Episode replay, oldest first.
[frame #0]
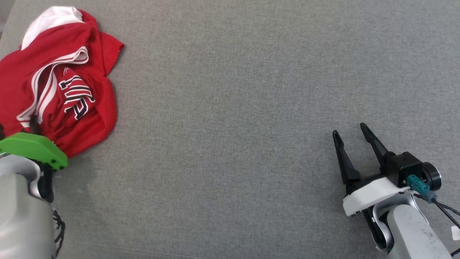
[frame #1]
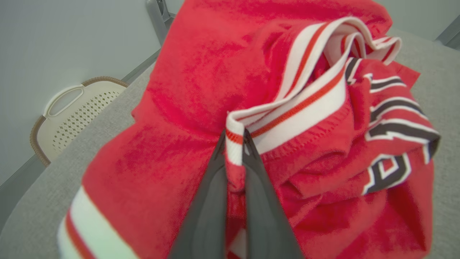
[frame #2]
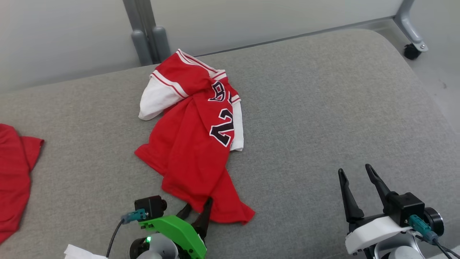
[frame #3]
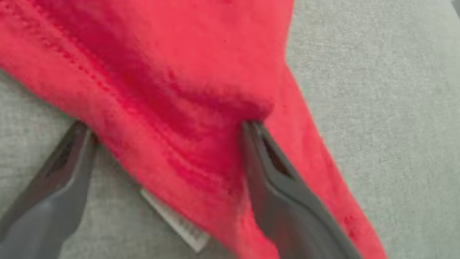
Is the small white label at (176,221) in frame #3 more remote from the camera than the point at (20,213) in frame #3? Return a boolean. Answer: true
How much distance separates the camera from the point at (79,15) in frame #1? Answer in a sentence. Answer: The point at (79,15) in frame #1 appears at a camera distance of 44.4 centimeters.
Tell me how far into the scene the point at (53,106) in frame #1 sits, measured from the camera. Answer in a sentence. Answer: The estimated depth of the point at (53,106) in frame #1 from the camera is 46.5 centimeters.
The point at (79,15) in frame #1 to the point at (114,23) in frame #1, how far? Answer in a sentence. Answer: The estimated distance from the point at (114,23) in frame #1 to the point at (79,15) in frame #1 is 9.4 centimeters.
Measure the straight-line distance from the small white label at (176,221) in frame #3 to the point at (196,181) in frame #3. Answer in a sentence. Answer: The vector from the small white label at (176,221) in frame #3 to the point at (196,181) in frame #3 has a length of 1.5 centimeters.
